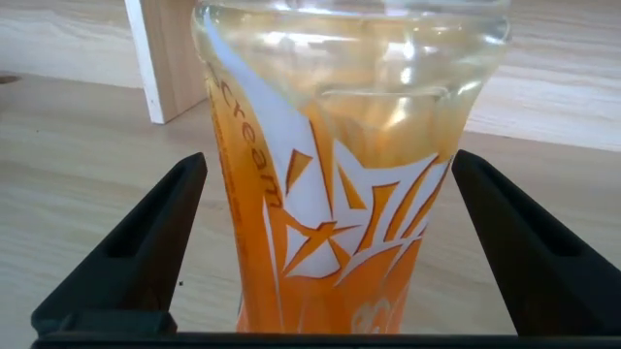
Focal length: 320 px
depth separation pixel x=62, y=267 to pixel x=518, y=16: 13 centimetres
pixel x=62, y=267 to pixel x=518, y=16 dist: 43 centimetres
pixel x=603, y=204 depth value: 26 centimetres
